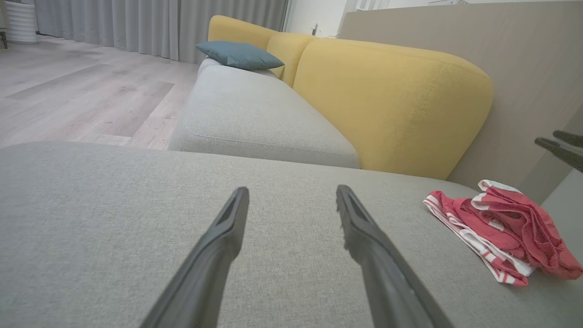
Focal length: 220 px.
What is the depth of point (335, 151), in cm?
68.5
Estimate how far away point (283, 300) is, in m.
0.20
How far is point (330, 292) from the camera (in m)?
0.22
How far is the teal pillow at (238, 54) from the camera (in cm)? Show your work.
True size ≈ 66.6 cm
Edges: (195, 46), (283, 64)
Apparent size = √((283 - 195)² + (64 - 46)²) = 90 px
Depth = focal length × true size / apparent size = 220 × 66.6 / 90 = 162.8 cm
